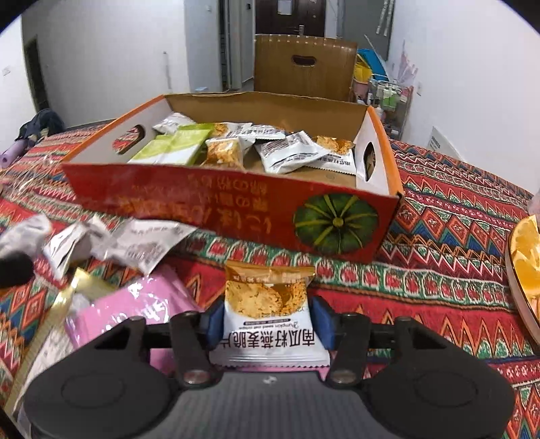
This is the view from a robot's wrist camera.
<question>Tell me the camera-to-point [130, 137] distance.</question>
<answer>37.6 cm.</answer>
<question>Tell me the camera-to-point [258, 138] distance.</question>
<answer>28.1 cm.</answer>
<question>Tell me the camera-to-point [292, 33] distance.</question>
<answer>304.1 cm.</answer>
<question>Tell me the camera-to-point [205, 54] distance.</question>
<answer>216.9 cm.</answer>
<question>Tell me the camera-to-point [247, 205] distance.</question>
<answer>17.2 cm.</answer>
